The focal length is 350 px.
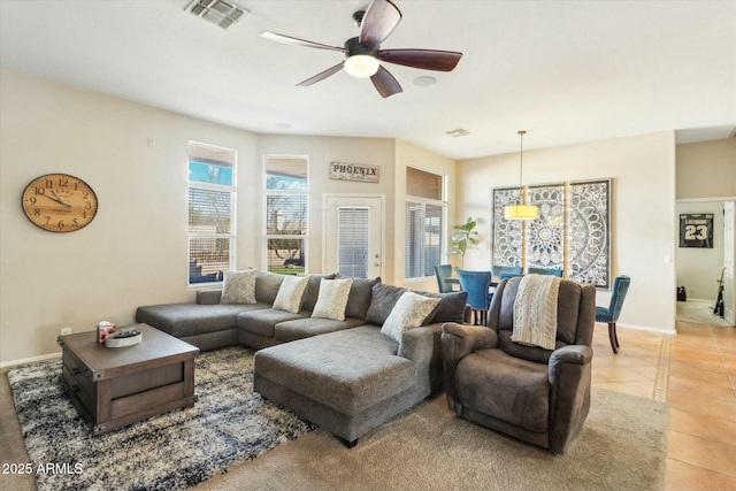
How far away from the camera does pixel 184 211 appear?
16.1ft

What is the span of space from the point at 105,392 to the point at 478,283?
3.89 meters

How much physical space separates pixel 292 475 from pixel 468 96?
13.2ft

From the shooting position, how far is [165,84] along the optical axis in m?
3.89

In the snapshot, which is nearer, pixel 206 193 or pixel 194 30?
pixel 194 30

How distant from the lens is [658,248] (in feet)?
17.3

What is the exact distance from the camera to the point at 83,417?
2494 millimetres

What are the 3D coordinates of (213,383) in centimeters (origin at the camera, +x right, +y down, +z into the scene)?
(-140, 125, 316)

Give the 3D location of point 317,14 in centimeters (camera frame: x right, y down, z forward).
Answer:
(-38, -175, 265)

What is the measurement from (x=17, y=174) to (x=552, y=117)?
20.8ft

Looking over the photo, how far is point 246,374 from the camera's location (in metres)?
3.41

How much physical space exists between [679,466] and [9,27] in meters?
5.77

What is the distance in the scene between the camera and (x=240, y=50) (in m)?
3.16

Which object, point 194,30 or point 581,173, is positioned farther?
point 581,173

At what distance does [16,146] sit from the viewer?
366 centimetres

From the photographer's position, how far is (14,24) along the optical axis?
2828 millimetres

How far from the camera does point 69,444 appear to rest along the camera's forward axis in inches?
86.4

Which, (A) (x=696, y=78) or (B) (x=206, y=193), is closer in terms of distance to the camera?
(A) (x=696, y=78)

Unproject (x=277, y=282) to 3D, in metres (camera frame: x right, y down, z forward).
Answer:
(-1.23, 0.50, 4.79)

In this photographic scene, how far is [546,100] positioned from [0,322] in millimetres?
6428

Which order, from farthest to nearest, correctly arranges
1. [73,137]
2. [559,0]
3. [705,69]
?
[73,137] > [705,69] > [559,0]

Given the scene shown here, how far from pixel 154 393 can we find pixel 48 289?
7.93 ft

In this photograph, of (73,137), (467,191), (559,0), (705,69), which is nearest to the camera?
(559,0)
